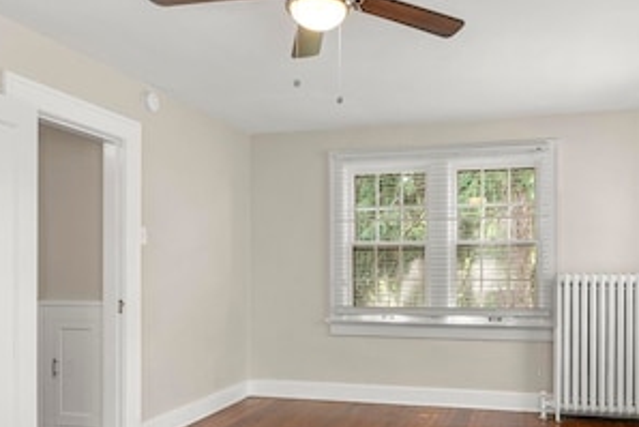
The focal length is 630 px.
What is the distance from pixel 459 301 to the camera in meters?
5.29

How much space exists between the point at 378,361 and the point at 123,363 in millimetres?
2239

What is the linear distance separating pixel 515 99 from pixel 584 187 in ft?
3.26

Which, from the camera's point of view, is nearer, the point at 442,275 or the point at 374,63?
the point at 374,63

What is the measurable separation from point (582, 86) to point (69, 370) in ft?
13.3

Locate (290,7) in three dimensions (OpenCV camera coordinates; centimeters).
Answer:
(-10, -77, 250)

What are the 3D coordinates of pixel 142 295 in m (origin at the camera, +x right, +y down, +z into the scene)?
(-1.19, 0.57, 4.41)

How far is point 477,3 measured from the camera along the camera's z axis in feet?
10.0

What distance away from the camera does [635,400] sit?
14.8 ft

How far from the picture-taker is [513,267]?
517 cm

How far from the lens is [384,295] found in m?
5.57

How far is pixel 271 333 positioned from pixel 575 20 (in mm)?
3817

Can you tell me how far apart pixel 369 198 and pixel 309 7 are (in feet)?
10.9

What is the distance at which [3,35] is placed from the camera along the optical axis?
3.47 m

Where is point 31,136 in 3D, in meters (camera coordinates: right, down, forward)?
(-1.47, -0.38, 3.47)

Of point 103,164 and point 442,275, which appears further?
point 442,275

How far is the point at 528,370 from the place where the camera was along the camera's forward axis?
500 centimetres

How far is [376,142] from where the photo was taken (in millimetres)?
5633

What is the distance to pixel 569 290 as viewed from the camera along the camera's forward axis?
477cm

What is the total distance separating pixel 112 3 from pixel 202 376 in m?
2.98
